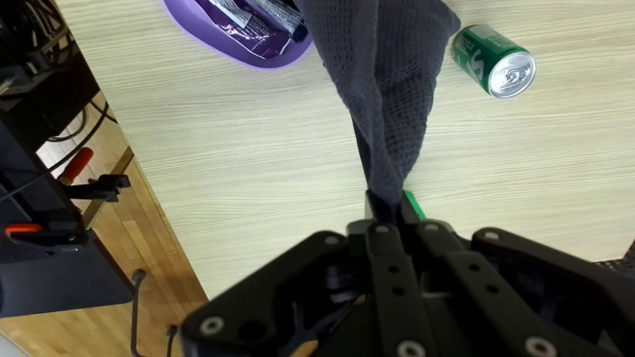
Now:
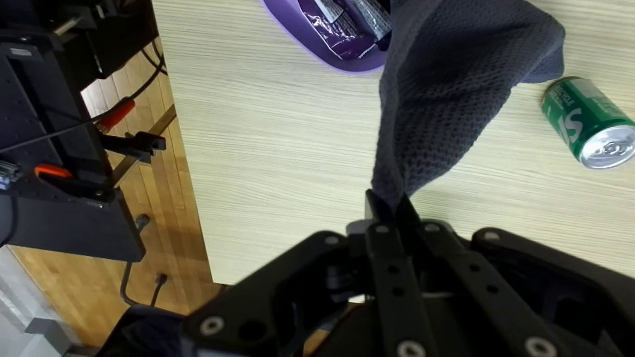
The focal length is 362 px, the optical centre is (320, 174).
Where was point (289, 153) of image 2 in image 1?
[247, 159]
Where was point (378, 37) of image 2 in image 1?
[290, 32]
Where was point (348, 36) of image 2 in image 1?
[263, 37]
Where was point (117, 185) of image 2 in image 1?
[89, 227]
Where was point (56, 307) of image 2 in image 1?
out of view
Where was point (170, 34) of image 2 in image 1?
[106, 75]
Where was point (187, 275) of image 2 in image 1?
hidden
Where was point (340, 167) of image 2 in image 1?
[297, 161]
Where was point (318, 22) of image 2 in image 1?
[232, 30]
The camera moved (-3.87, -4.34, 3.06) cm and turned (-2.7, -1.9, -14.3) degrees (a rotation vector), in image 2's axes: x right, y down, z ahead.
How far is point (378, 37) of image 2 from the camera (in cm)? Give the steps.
Match in image 1: (290, 32)
Lens distortion: small
Without the rotation = (290, 32) rotated by (2.7, 1.9, 14.3) degrees = (340, 11)
Disparity in x = 340 - 378 = -38 px
Pixels from centre = 340 - 320 = 20 px
Depth = (focal length * move right - pixels from centre * move ahead) / disparity = (362 * (-3.87) - 20 * 3.06) / (-38) = (-1400.94 - 61.2) / (-38) = -1462.14 / (-38) = 38.5 cm
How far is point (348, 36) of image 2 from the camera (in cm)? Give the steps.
Match in image 1: (263, 37)
Lens distortion: small
Without the rotation = (263, 37) rotated by (2.7, 1.9, 14.3) degrees = (312, 9)
Disparity in x = 312 - 348 = -36 px
Pixels from centre = 312 - 320 = -8 px
Depth = (focal length * move right - pixels from centre * move ahead) / disparity = (362 * (-3.87) - (-8) * 3.06) / (-36) = (-1400.94 - (-24.48)) / (-36) = -1376.46 / (-36) = 38.2 cm
